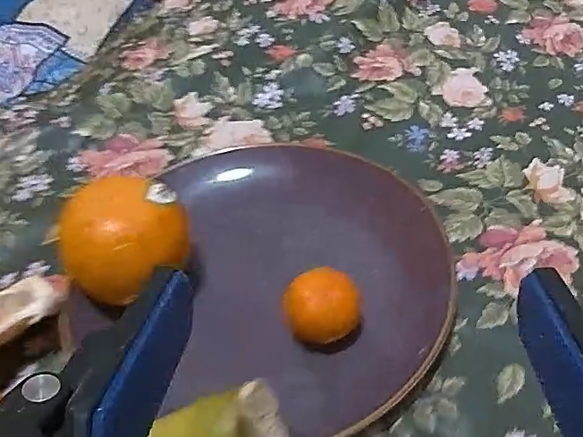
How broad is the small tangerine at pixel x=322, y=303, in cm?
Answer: about 3.4 cm
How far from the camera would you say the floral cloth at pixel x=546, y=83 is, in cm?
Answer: about 43.3 cm
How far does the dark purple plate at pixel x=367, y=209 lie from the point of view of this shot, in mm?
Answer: about 300 mm
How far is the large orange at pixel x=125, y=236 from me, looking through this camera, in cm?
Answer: about 23.3 cm
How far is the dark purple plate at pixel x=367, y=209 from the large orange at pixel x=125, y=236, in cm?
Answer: about 13.0 cm
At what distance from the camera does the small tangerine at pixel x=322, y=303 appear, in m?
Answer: about 0.233 m
